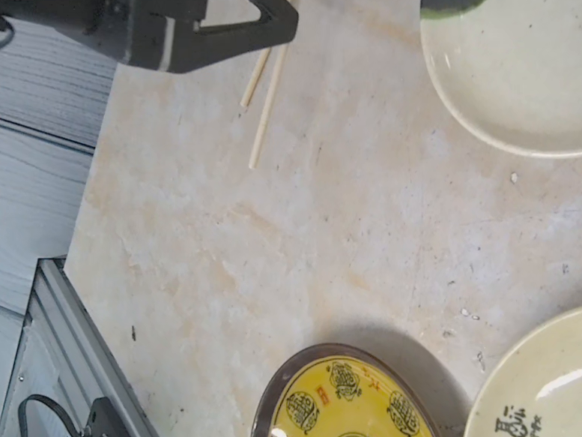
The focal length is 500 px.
1. Would the surface at [437, 240] be farther from the viewpoint than the surface at [58, 265]?
A. Yes
B. No
B. No
2. What distance is the surface at [350, 419] from the camera at?
A. 10.9 inches
B. 28.5 inches
C. 17.6 inches
A. 10.9 inches
3. The surface at [520, 178] is how far from the surface at [284, 434]?
A. 5.0 inches
B. 12.7 inches
C. 8.0 inches
C. 8.0 inches
